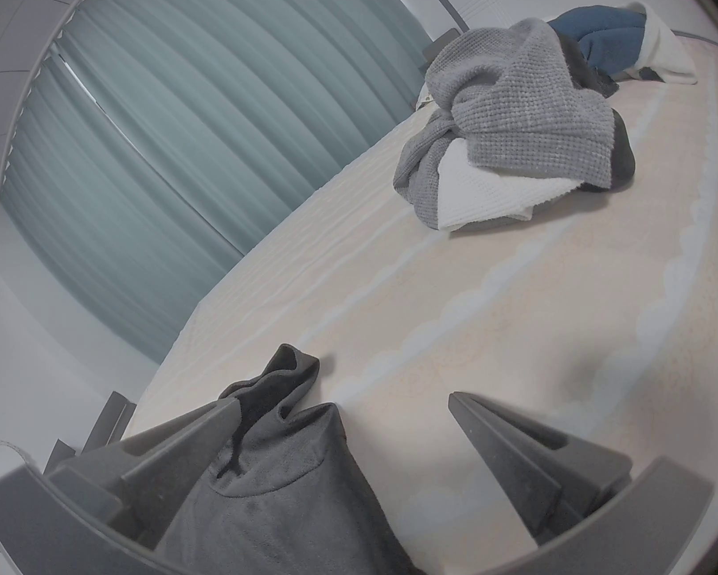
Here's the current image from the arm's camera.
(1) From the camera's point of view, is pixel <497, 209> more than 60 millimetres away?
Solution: yes
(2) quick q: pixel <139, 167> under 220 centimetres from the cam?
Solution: yes
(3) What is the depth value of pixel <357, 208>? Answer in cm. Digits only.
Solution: 37.7
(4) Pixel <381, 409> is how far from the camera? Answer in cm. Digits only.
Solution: 11.1
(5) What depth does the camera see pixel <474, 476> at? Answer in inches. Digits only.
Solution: 2.6
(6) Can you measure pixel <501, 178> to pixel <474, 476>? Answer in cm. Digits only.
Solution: 14.9
